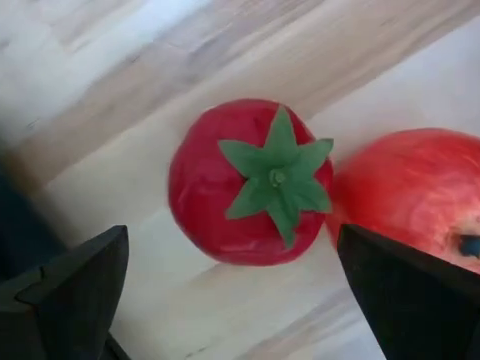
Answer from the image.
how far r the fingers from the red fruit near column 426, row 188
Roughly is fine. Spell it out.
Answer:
seven centimetres
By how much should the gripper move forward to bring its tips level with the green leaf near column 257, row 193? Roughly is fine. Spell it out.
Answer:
one centimetre
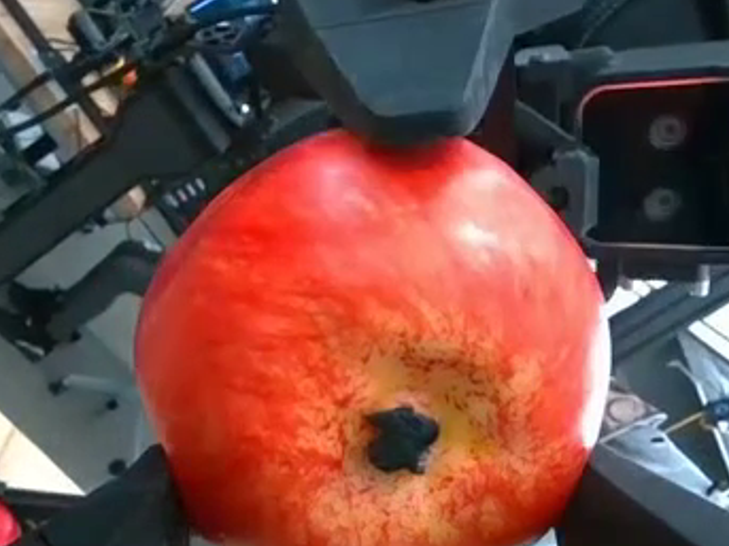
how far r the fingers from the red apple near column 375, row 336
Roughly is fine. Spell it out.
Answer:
three centimetres
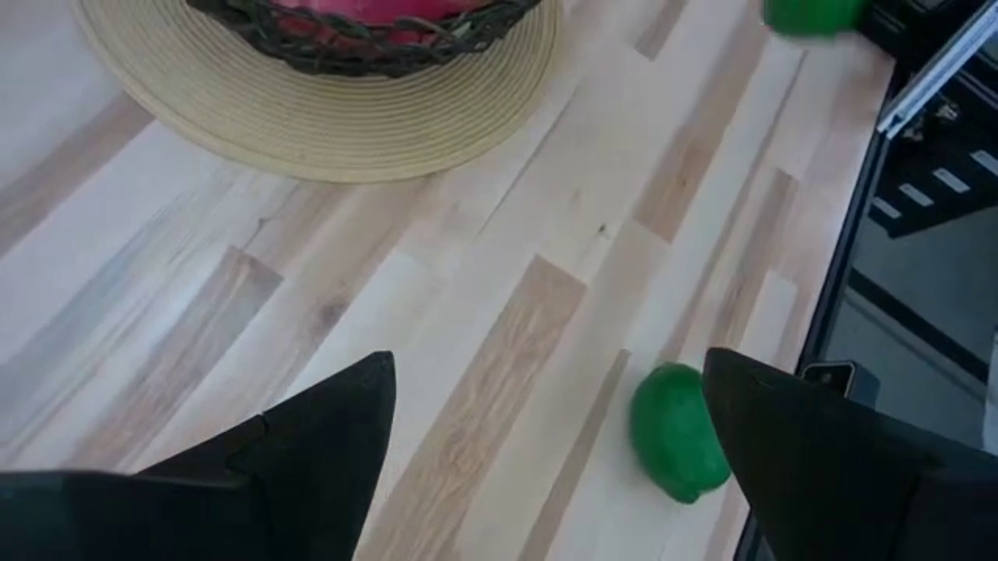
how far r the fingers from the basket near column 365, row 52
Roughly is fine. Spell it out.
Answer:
twenty-seven centimetres
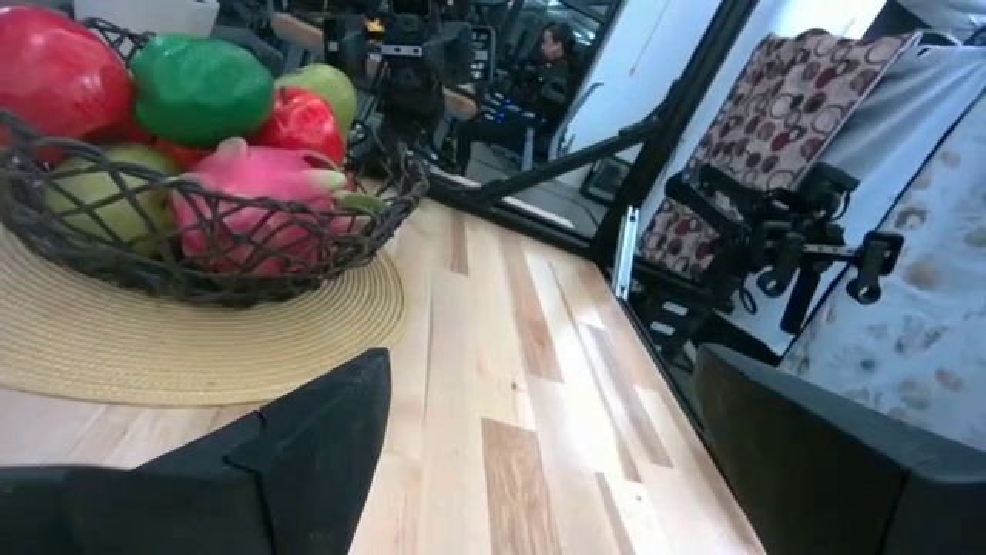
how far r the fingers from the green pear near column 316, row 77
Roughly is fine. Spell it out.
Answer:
forty-two centimetres
